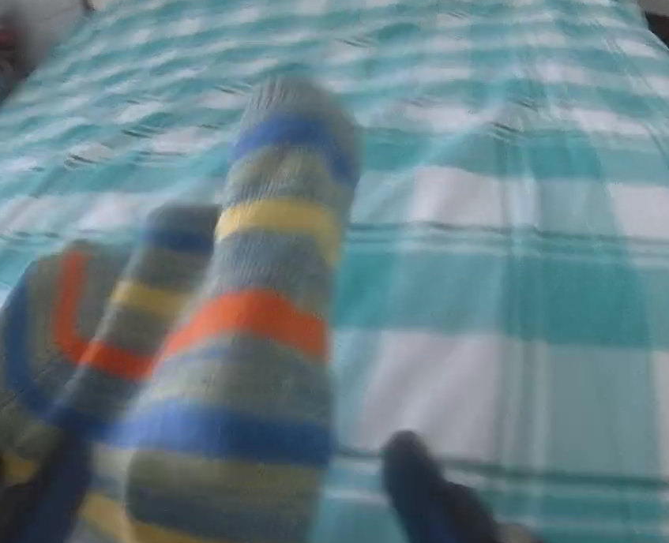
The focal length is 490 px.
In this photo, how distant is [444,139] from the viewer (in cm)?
42.7

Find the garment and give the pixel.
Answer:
(212, 417)

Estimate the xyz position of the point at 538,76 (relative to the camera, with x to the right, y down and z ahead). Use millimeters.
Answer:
(269, -246, 547)

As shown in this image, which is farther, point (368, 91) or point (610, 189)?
point (368, 91)

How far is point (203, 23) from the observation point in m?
1.130

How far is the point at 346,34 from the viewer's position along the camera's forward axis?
878mm

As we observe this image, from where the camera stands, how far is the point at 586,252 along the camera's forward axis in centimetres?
28.5

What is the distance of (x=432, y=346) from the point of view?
249 millimetres

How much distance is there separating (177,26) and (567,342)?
50.13 inches

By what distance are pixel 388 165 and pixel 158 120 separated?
1.416 feet

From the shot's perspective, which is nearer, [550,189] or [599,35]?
[550,189]

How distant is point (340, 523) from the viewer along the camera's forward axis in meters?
0.184

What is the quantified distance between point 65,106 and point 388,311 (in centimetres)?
101.3

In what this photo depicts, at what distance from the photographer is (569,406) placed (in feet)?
0.699

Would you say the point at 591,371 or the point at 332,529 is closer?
the point at 332,529

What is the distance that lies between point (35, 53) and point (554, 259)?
238.0cm

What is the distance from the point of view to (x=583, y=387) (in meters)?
0.219

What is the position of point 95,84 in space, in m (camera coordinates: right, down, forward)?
(-0.564, -0.479, 1.030)
